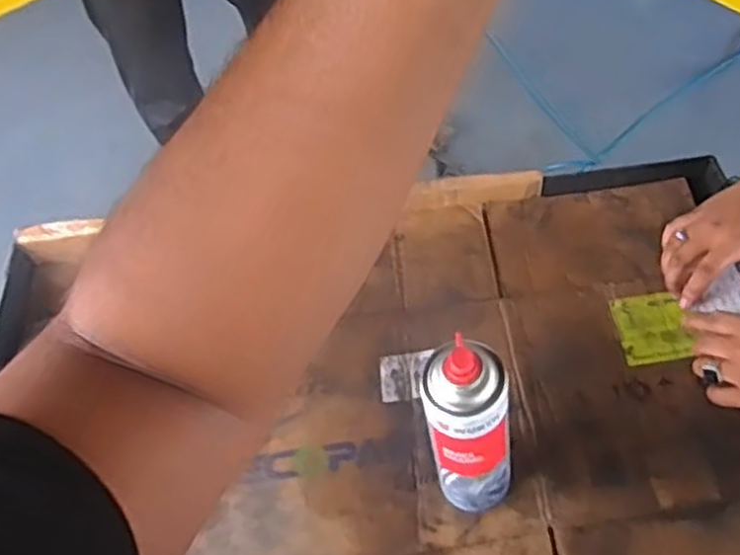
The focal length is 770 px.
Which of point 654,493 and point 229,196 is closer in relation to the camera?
point 229,196

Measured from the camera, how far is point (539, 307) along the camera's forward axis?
811 millimetres

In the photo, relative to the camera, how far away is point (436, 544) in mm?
708

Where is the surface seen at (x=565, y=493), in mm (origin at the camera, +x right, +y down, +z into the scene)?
(182, 196, 704)

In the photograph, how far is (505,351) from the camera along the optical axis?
790 millimetres

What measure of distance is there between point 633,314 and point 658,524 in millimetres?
215

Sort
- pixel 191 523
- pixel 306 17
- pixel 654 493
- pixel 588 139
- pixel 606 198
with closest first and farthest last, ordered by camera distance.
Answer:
pixel 306 17, pixel 191 523, pixel 654 493, pixel 606 198, pixel 588 139

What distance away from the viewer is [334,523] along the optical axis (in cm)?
73.0

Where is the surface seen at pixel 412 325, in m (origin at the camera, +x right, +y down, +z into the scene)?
(0.050, 0.050, 0.832)

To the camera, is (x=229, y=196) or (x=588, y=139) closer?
(x=229, y=196)

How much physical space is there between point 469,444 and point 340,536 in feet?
0.58

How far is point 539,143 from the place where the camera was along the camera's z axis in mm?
1912

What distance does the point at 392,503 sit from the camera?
73.2 cm

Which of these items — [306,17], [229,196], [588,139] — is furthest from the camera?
[588,139]

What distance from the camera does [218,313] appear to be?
0.28 meters

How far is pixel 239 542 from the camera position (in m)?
0.74

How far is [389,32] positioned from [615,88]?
167.8cm

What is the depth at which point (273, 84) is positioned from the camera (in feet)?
0.82

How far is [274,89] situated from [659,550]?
1.979 ft

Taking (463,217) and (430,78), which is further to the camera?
(463,217)

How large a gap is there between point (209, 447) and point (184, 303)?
5.4 cm

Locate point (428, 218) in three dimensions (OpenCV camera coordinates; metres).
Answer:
(0.072, -0.070, 0.902)
